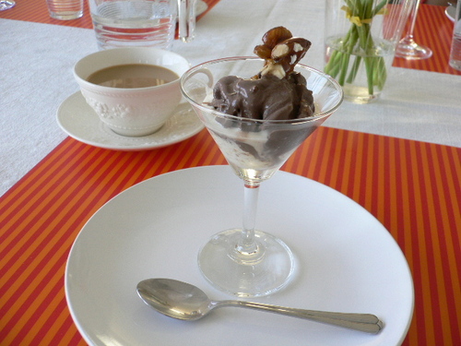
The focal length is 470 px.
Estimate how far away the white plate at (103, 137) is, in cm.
49.1
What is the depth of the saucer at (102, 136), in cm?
49.1
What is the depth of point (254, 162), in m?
0.25
